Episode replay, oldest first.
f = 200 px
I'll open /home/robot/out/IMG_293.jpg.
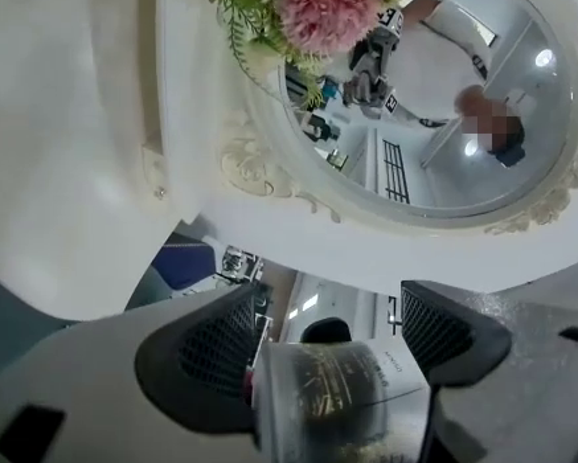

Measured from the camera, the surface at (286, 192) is 42 centimeters away.
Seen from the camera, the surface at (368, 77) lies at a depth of 43 centimeters.
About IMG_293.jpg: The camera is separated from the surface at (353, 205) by 39 centimeters.
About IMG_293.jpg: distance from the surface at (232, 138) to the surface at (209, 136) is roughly 4 centimeters
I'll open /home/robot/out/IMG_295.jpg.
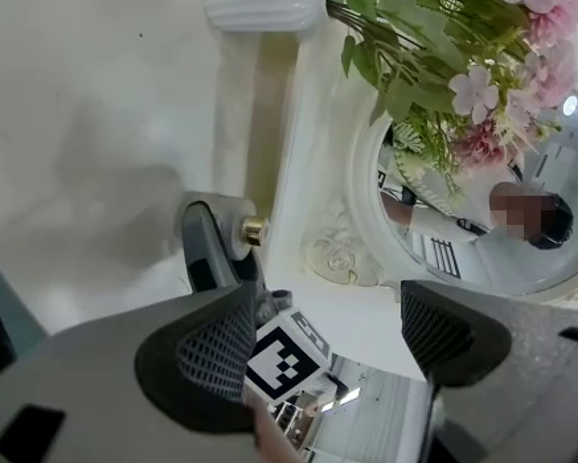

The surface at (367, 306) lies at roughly 46 centimeters from the camera.
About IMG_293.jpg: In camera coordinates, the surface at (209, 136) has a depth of 34 centimeters.
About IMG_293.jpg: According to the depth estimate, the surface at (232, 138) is 36 centimeters from the camera.
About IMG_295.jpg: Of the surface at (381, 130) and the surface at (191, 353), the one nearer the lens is the surface at (191, 353).
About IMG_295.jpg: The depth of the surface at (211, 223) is 17 centimeters.
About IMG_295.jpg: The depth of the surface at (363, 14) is 8 centimeters.
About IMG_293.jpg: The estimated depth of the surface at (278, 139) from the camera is 32 centimeters.
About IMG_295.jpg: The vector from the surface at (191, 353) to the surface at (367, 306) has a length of 49 centimeters.
